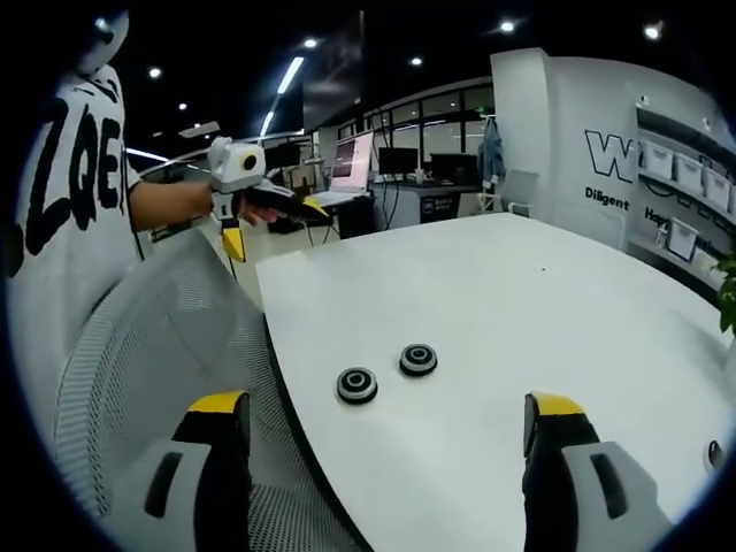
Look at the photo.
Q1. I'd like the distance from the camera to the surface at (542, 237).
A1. approx. 0.75 metres

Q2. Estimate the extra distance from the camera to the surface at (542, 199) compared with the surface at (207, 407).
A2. approx. 1.85 metres

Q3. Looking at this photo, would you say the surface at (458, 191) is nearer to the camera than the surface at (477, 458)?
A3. no

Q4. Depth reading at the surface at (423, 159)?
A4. approx. 3.84 metres

